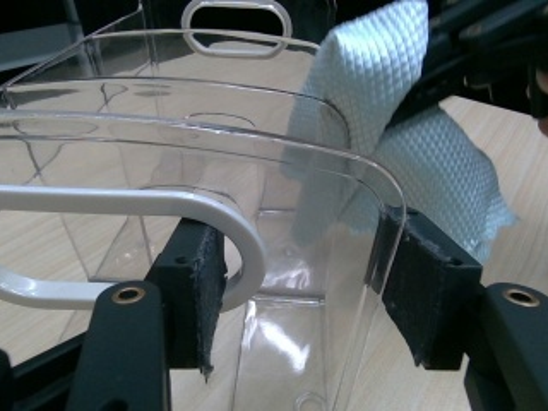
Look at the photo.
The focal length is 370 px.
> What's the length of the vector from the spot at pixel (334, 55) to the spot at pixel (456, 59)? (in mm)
Around 44 mm, point to point.
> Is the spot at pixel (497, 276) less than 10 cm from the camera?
No.
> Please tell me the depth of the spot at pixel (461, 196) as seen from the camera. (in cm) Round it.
Roughly 16 cm.
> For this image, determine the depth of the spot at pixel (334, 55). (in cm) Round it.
Maybe 14 cm.
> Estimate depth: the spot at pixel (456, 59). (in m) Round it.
Close to 0.14 m.
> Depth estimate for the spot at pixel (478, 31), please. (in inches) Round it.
Its depth is about 5 in.
